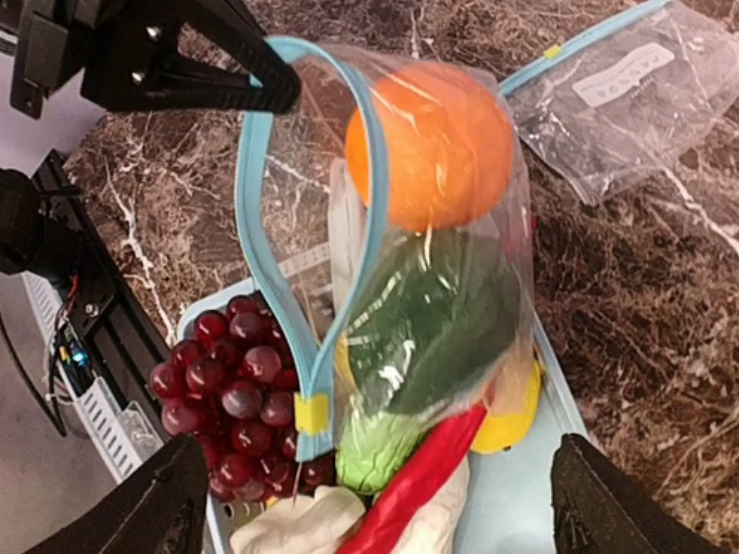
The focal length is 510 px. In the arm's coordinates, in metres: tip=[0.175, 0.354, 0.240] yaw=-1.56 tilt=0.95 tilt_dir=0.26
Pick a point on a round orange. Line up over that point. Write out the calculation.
Round orange: pixel (446, 127)
Where the gripper would land: (496, 448)
Error right in the image ≈ 0.005 m, after correcting for the viewing angle (in raw pixels, the point is left of the landing spot)
Error up in the image ≈ 0.126 m
Image right, in the arm's axes = (cos(yaw), sin(yaw)) = (cos(-1.56), sin(-1.56)) = (0.011, -1.000)
Image up, in the arm's axes = (-sin(yaw), cos(yaw)) = (1.000, 0.011)
Move = error right · image right + error up · image up = 0.005 · (0.011, -1.000) + 0.126 · (1.000, 0.011) = (0.126, -0.004) m
New position = tip + move = (0.175, 0.354) + (0.126, -0.004) = (0.301, 0.350) m
Distance to move = √(0.126² + (-0.004)²) = 0.126 m
Lined up before moving (within 0.02 m)? 0.126 ≥ 0.02, so no
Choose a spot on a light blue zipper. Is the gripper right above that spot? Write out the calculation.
Light blue zipper: pixel (602, 30)
Where the gripper would land: (496, 448)
Error right in the image ≈ 0.120 m
Error up in the image ≈ 0.307 m
Image right, in the arm's axes = (cos(yaw), sin(yaw)) = (cos(-1.56), sin(-1.56)) = (0.011, -1.000)
Image up, in the arm's axes = (-sin(yaw), cos(yaw)) = (1.000, 0.011)
Move = error right · image right + error up · image up = 0.120 · (0.011, -1.000) + 0.307 · (1.000, 0.011) = (0.308, -0.117) m
New position = tip + move = (0.175, 0.354) + (0.308, -0.117) = (0.483, 0.237) m
Distance to move = √(0.308² + (-0.117)²) = 0.329 m
Lined up (within 0.02 m)? 0.329 ≥ 0.02, so no
